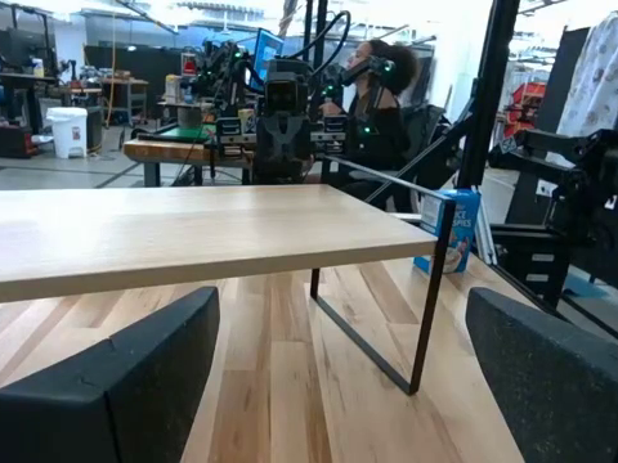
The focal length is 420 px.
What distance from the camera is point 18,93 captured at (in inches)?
143.86

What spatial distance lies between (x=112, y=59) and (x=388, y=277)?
3.589 metres

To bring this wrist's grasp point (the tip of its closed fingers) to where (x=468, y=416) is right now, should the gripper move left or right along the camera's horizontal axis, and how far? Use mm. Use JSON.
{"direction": "right", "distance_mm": 128}

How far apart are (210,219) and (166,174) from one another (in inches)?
68.03

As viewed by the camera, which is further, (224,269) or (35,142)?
(35,142)

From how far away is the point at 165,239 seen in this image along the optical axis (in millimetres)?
277

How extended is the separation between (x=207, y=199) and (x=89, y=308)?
205mm

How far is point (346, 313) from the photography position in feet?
1.661

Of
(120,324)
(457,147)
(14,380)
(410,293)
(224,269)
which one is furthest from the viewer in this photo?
(457,147)

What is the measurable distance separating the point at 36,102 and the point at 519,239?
419.0 centimetres

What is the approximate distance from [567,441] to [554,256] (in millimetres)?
838

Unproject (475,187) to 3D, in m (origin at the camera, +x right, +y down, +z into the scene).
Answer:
(0.299, -0.080, 0.746)

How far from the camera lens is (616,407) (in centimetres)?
6.1

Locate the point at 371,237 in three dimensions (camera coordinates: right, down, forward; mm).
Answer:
(48, 4, 320)

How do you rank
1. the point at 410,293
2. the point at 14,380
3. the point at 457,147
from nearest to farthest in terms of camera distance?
the point at 14,380, the point at 410,293, the point at 457,147

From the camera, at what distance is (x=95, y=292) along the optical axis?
22.4cm

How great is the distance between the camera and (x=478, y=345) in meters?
0.100

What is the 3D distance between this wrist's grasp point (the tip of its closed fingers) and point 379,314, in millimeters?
414

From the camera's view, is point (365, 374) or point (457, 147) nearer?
point (365, 374)

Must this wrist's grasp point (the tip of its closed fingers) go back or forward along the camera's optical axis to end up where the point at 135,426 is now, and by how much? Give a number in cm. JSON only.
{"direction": "back", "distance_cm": 4.3}

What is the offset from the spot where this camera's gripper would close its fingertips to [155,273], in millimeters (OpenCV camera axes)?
(-99, 4, 129)

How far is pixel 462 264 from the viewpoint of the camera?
2.161 ft

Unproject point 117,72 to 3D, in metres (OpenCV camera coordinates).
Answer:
(-1.598, -1.329, 3.478)

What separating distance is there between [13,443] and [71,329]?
0.443 m

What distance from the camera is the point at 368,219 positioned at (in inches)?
14.51

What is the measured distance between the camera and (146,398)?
0.069 meters

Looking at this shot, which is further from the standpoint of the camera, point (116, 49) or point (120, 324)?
point (116, 49)
